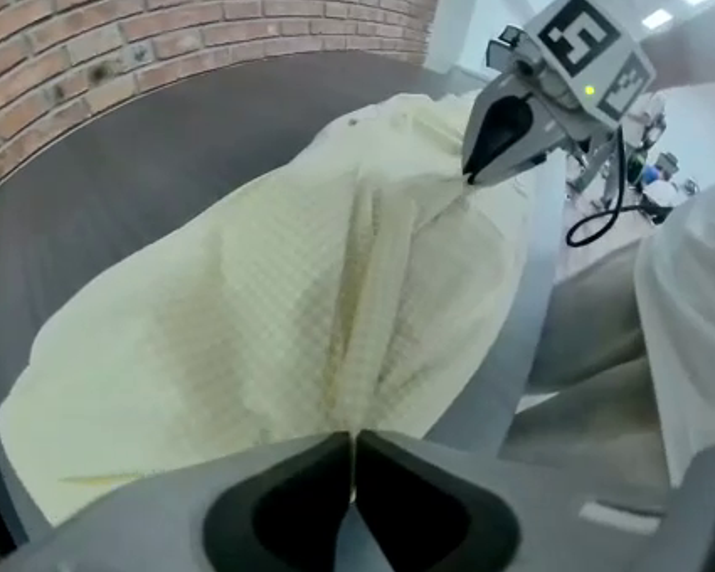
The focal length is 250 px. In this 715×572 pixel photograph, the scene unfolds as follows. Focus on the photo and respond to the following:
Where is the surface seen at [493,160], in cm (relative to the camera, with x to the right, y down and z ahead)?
(12.9, -12.2, 21.7)

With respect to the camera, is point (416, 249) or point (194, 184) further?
point (194, 184)

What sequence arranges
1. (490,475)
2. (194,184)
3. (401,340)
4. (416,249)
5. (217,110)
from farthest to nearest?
(217,110) → (194,184) → (416,249) → (401,340) → (490,475)

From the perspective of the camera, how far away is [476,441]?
12.5 centimetres

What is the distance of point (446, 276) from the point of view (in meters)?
0.176

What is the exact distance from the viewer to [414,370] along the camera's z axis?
0.455ft

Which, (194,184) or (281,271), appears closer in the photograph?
(281,271)

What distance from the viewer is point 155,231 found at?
17.5 centimetres

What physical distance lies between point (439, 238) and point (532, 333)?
10.6 cm

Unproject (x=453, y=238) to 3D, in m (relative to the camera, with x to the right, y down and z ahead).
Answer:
(0.078, -0.040, 0.201)

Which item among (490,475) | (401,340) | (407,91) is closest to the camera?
(490,475)

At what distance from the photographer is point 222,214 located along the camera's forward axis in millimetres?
165

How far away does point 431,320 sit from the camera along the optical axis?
6.08 inches

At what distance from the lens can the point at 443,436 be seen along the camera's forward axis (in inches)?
5.18

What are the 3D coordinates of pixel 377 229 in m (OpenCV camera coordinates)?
(0.015, -0.041, 0.184)

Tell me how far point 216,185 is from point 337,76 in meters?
0.482

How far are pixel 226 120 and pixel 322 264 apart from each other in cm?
31.2

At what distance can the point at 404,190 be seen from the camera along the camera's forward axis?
221mm

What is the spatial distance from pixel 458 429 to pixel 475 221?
0.178 m

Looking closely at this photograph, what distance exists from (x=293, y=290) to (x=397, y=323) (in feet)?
0.213

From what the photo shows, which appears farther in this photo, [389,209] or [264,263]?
[389,209]

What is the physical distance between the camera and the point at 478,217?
0.227m

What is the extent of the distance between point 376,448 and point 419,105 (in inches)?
16.72
